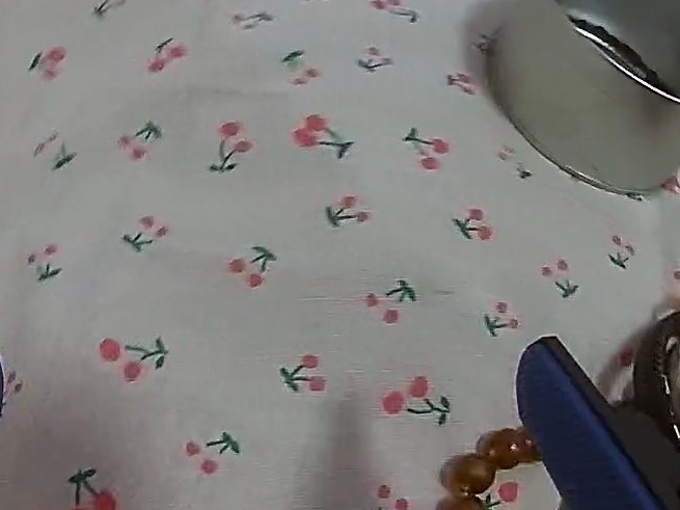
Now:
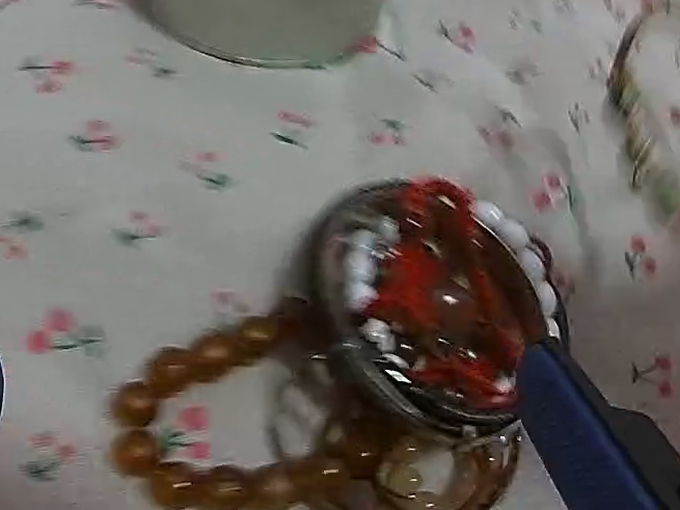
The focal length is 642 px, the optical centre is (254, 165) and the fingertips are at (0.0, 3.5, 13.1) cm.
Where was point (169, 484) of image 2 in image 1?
out of view
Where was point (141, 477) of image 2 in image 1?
out of view
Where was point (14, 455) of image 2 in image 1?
[358, 503]
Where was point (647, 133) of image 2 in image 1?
out of view
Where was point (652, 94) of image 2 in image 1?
out of view
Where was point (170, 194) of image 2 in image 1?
[525, 291]
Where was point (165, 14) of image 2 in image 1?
[519, 113]
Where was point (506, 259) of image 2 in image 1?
out of view
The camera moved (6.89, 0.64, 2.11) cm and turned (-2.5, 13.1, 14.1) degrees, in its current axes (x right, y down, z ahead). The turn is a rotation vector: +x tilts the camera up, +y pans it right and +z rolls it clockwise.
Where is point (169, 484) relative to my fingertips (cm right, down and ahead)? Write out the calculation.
Match in image 1: out of view, so can't triangulate
Depth by eye ≈ 13.4 cm
Right of the camera ≈ -2.0 cm
Down from the camera ≈ 7.3 cm
From the fingertips = (right, down, depth) - fingertips = (-2.0, 7.3, 13.4) - (0.0, 3.5, 13.1) = (-2.0, 3.8, 0.3) cm
Between the fingers? no
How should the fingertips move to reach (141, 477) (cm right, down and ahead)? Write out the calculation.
Match in image 1: out of view, so can't triangulate
Depth by eye ≈ 13.7 cm
Right of the camera ≈ -2.7 cm
Down from the camera ≈ 7.3 cm
From the fingertips = (right, down, depth) - fingertips = (-2.7, 7.3, 13.7) - (0.0, 3.5, 13.1) = (-2.7, 3.8, 0.6) cm
Between the fingers? no
